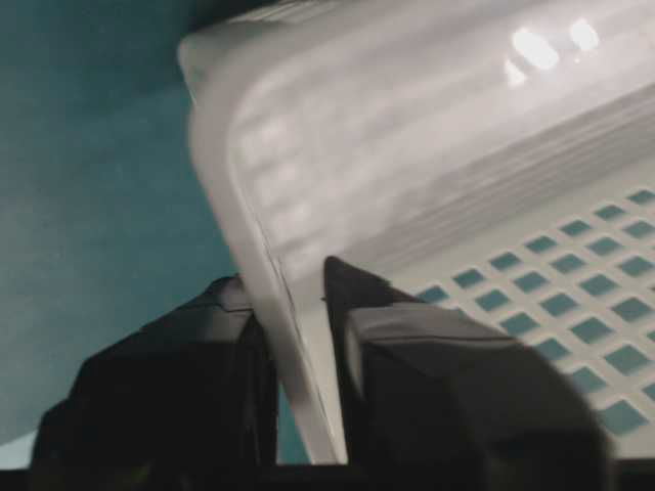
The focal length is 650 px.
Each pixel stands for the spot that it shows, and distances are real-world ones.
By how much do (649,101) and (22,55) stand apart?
0.233 m

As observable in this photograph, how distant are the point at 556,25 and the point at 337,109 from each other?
0.288ft

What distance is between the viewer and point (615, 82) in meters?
0.255

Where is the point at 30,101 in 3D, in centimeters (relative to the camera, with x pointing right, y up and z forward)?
(-8.5, 4.2, 19.3)

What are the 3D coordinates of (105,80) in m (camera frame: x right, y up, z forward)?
(-0.064, 0.049, 0.198)

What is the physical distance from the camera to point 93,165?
20.6cm

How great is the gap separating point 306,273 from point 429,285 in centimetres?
4.6

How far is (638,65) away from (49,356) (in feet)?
0.809

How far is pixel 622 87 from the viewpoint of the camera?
10.11 inches

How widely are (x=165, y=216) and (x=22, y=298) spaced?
5.4cm

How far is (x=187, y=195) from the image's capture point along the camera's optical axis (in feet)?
0.719

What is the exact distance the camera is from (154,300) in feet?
0.752

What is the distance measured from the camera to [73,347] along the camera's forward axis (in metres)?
0.226

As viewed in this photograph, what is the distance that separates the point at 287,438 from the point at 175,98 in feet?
0.481

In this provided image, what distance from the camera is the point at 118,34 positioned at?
0.637 feet

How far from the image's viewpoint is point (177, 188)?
21.7cm

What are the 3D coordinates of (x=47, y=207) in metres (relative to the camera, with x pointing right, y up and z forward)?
(-0.085, 0.011, 0.206)

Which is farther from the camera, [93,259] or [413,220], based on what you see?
[413,220]

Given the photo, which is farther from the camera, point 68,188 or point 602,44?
point 602,44

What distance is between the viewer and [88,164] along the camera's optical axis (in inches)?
8.08

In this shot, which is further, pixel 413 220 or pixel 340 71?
pixel 413 220
